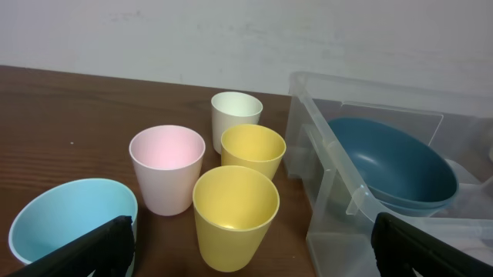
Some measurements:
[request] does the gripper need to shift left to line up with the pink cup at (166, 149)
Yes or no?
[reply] Yes.
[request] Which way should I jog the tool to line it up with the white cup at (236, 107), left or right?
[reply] Left.
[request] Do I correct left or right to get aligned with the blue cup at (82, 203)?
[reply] Left.
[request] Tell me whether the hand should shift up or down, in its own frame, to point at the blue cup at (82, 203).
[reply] Down.
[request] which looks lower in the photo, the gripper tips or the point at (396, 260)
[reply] The point at (396, 260).
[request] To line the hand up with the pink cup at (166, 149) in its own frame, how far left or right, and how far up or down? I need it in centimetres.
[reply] 9.6cm to the left, then 6.9cm down.
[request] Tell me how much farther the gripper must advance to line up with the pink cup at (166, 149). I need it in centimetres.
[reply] 18.9cm.
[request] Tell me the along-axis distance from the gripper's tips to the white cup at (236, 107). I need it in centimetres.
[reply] 30.1cm.
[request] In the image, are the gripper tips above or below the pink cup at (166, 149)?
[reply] Below.
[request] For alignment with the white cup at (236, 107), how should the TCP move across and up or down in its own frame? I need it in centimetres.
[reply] 1.8cm to the left, then 5.5cm down.
